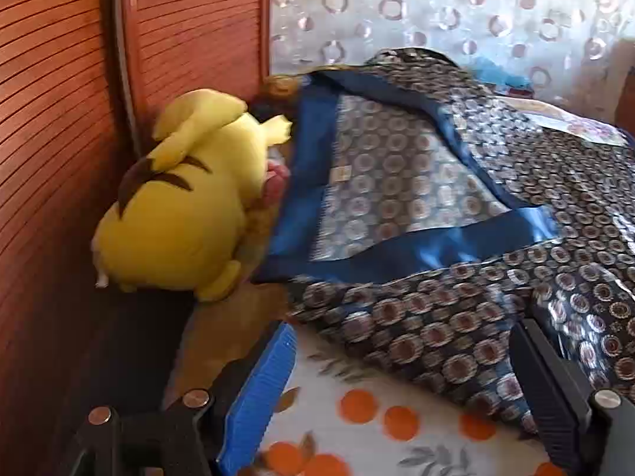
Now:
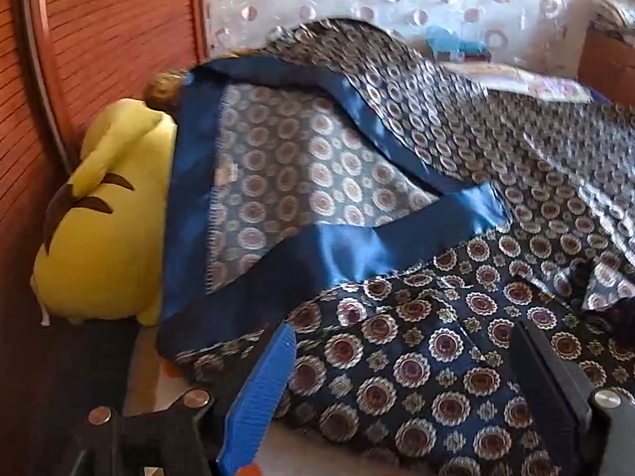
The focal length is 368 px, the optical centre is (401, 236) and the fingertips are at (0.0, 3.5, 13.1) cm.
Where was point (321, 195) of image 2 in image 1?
[419, 202]
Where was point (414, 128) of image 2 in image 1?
[488, 154]
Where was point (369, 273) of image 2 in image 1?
[455, 260]
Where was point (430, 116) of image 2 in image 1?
[499, 145]
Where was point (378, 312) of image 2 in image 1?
[462, 288]
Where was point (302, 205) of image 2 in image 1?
[402, 210]
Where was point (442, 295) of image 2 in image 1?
[509, 283]
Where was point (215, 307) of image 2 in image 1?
[318, 278]
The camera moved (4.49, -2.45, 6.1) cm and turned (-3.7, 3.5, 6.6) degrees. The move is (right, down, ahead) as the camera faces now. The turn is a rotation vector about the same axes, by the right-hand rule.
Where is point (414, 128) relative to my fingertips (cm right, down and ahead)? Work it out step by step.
Match in image 1: (488, 154)
Lens distortion: too large to triangulate
Estimated depth ≈ 30.7 cm
Right of the camera ≈ 1.2 cm
Down from the camera ≈ -9.2 cm
Offset = (right, down, depth) - fingertips = (1.2, -9.2, 30.7) - (0.0, 3.5, 13.1) = (1.2, -12.7, 17.6) cm
Would the fingertips close on that exact spot? no
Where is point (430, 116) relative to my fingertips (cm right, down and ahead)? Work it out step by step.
Match in image 1: (499, 145)
Lens distortion: too large to triangulate
Estimated depth ≈ 33.1 cm
Right of the camera ≈ 2.8 cm
Down from the camera ≈ -11.2 cm
Offset = (right, down, depth) - fingertips = (2.8, -11.2, 33.1) - (0.0, 3.5, 13.1) = (2.8, -14.7, 20.0) cm
Would the fingertips close on that exact spot? no
